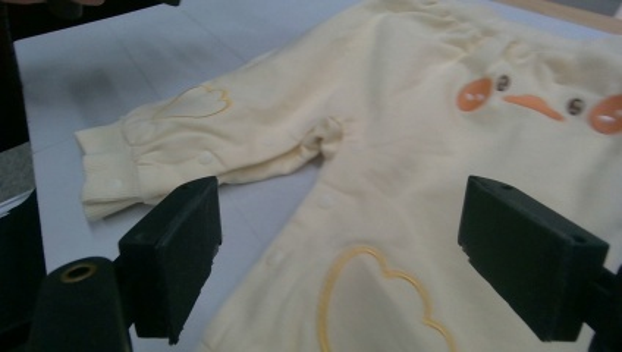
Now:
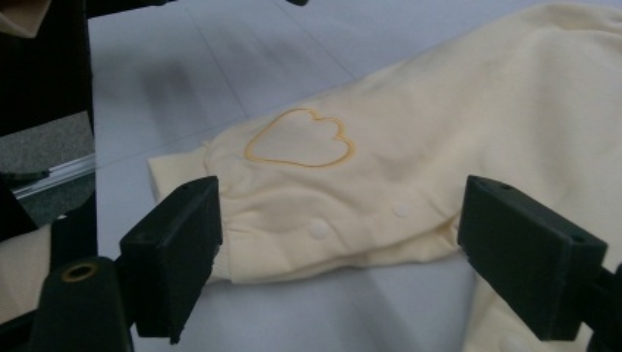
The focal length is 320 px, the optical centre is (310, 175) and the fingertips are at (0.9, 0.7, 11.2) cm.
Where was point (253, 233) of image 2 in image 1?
[155, 165]
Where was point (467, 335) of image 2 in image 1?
[300, 202]
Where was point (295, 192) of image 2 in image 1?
[186, 135]
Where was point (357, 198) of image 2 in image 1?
[232, 134]
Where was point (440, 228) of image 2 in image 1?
[295, 149]
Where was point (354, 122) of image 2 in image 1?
[235, 88]
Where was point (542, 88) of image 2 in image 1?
[376, 53]
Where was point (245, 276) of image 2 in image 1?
[152, 193]
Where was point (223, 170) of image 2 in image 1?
[133, 129]
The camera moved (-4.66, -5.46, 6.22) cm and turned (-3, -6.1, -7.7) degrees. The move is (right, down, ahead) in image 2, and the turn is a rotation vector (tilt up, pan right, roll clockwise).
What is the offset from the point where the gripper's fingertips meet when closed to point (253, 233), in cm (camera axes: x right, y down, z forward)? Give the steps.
Match in image 1: (155, 165)
Lens distortion: small
Without the rotation = (155, 165) rotated by (3, 6.1, 7.7) degrees = (198, 131)
Shift in y = 131 - 233 = -102 px
Pixels from centre = 131 - 175 = -44 px
Depth = (focal length * move down - pixels from centre * move ahead) / shift = (320 * (-5.46) - (-44) * 6.22) / (-102) = (-1747.2 - (-273.68)) / (-102) = -1473.52 / (-102) = 14.4 cm
Right of the camera = (x - centre x) * depth / focal length = (253 - 310) * 14.4 / 320 = -2.6 cm
Down from the camera = (y - centre y) * depth / focal length = (233 - 175) * 14.4 / 320 = 2.6 cm
Offset = (right, down, depth) - fingertips = (-2.6, 2.6, 14.4) - (0.9, 0.7, 11.2) = (-3.5, 1.9, 3.2) cm
Would the fingertips close on that exact spot? no
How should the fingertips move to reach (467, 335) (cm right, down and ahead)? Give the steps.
Match in image 1: (300, 202)
Lens distortion: small
Without the rotation = (300, 202) rotated by (3, 6.1, 7.7) degrees = (332, 186)
Shift in y = 186 - 335 = -149 px
Pixels from centre = 186 - 175 = 11 px
Depth = (focal length * move down - pixels from centre * move ahead) / shift = (320 * (-5.46) - 11 * 6.22) / (-149) = (-1747.2 - 68.42) / (-149) = -1815.62 / (-149) = 12.2 cm
Right of the camera = (x - centre x) * depth / focal length = (467 - 310) * 12.2 / 320 = 6.0 cm
Down from the camera = (y - centre y) * depth / focal length = (335 - 175) * 12.2 / 320 = 6.1 cm
Offset = (right, down, depth) - fingertips = (6.0, 6.1, 12.2) - (0.9, 0.7, 11.2) = (5.1, 5.4, 1.0) cm
Would the fingertips close on that exact spot? no
